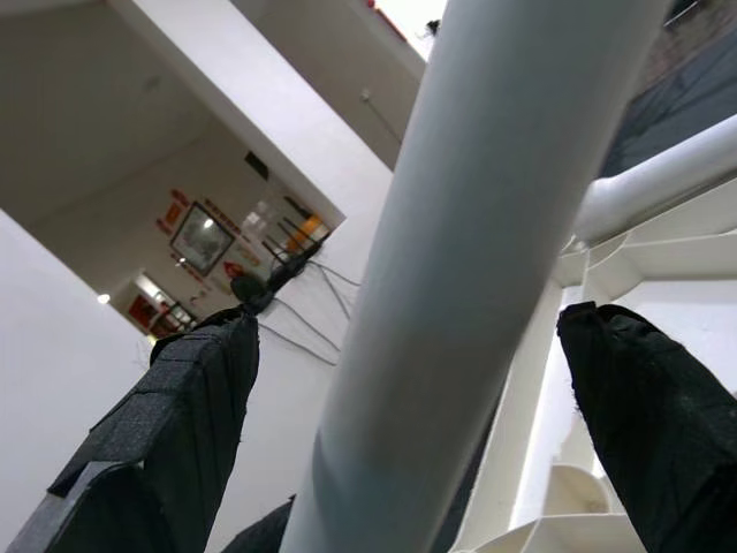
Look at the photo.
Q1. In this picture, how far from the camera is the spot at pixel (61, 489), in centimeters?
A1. 5.7 cm

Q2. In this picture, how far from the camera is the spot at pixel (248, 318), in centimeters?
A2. 9.8 cm

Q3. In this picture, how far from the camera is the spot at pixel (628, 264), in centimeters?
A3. 36.7 cm

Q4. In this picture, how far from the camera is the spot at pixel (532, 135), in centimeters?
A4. 7.0 cm

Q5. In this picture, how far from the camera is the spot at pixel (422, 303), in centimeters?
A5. 8.0 cm

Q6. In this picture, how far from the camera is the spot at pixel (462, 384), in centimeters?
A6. 8.7 cm

